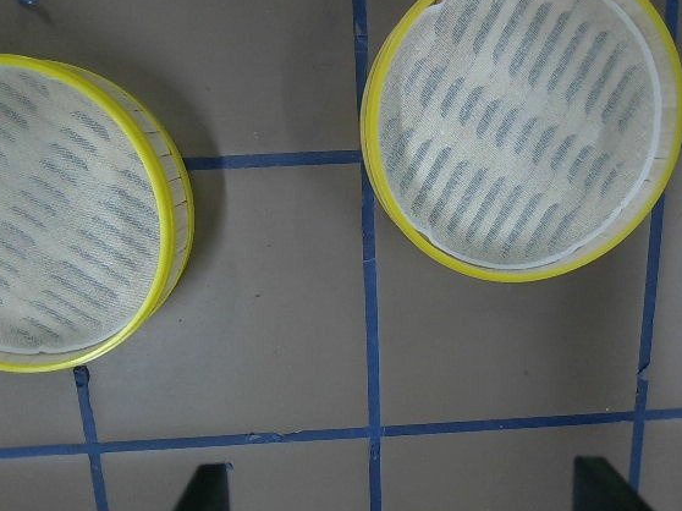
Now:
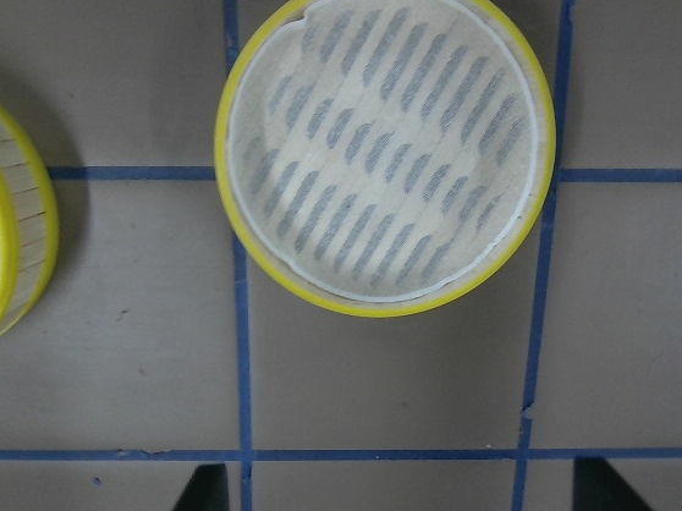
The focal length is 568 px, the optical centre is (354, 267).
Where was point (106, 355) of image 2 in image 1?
[240, 339]
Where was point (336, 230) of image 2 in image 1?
[468, 203]
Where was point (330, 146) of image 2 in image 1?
[462, 122]
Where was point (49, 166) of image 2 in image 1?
[185, 158]
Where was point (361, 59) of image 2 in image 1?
[491, 38]
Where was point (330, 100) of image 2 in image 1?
[462, 79]
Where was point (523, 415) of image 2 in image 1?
[640, 376]
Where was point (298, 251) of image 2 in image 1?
[433, 225]
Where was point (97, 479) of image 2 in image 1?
[229, 464]
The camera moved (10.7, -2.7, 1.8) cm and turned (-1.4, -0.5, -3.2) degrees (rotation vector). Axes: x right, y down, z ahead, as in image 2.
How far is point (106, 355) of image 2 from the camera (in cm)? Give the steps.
Match in image 1: (240, 339)
Lens distortion: small
Corrected for the turn = (240, 339) rotated by (1.4, 0.5, 3.2) degrees = (242, 319)
Disparity in x = 242 - 106 = 136 px
Pixels from centre = 242 - 354 = -112 px
Depth = (focal length · move right - pixels from centre · move ahead) / disparity = (568 · 10.7 - (-112) · 1.8) / 136 = (6077.6 - (-201.6)) / 136 = 6279.2 / 136 = 46.2 cm
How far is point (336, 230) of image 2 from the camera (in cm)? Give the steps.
Match in image 1: (468, 203)
Lens distortion: small
Corrected for the turn = (468, 203) rotated by (1.4, 0.5, 3.2) degrees = (477, 195)
Disparity in x = 477 - 336 = 141 px
Pixels from centre = 477 - 354 = 123 px
Depth = (focal length · move right - pixels from centre · move ahead) / disparity = (568 · 10.7 - 123 · 1.8) / 141 = (6077.6 - 221.4) / 141 = 5856.2 / 141 = 41.5 cm
